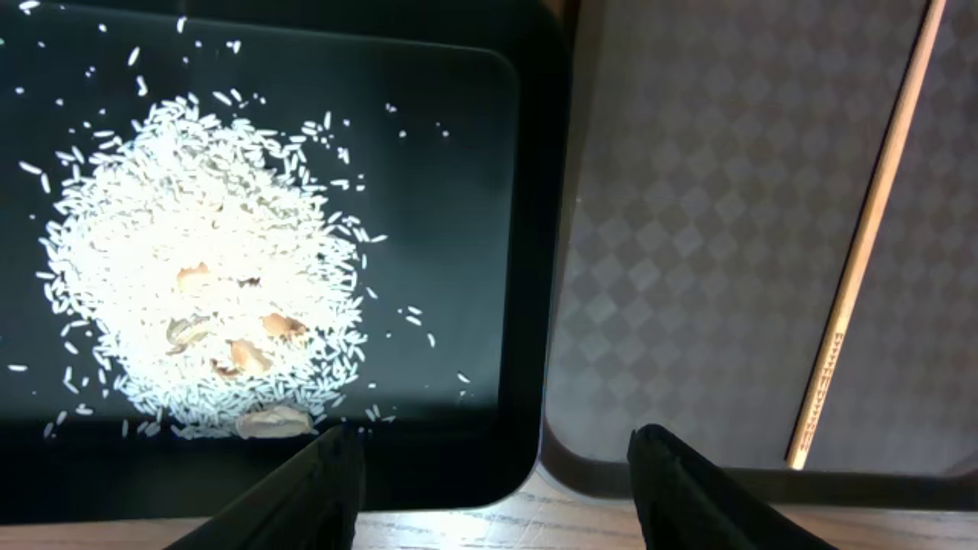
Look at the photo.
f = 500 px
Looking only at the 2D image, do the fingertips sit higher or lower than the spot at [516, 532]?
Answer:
higher
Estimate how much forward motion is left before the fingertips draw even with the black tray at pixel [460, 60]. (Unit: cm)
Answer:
14.2 cm
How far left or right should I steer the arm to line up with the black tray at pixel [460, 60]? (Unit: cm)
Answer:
1.2 cm to the left
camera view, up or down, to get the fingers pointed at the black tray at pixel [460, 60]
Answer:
up
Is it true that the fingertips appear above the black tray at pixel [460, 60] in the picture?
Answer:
no
